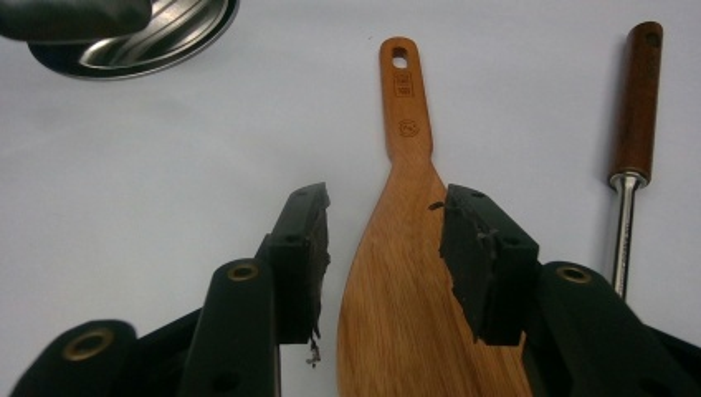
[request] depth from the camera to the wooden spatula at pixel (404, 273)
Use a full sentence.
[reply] Along the camera's viewing axis, the wooden spatula at pixel (404, 273) is 6.2 inches out.
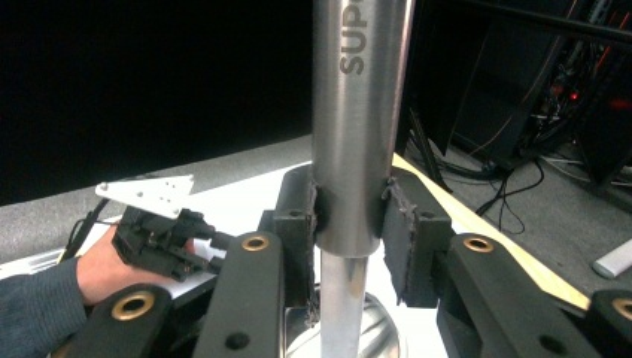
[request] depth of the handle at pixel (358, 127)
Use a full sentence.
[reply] Along the camera's viewing axis, the handle at pixel (358, 127) is 3.4 inches out.
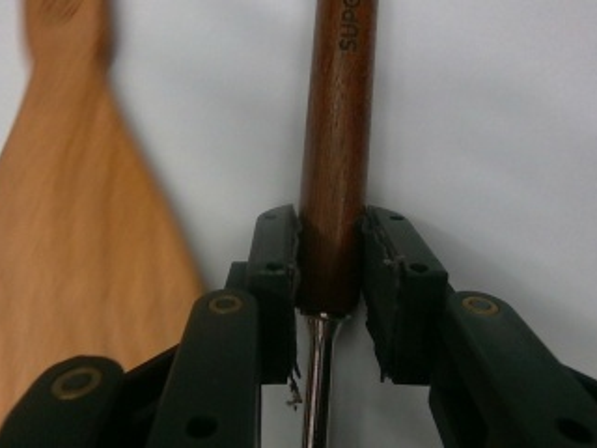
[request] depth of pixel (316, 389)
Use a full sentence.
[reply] Along the camera's viewing axis, pixel (316, 389) is 3.5 inches out.
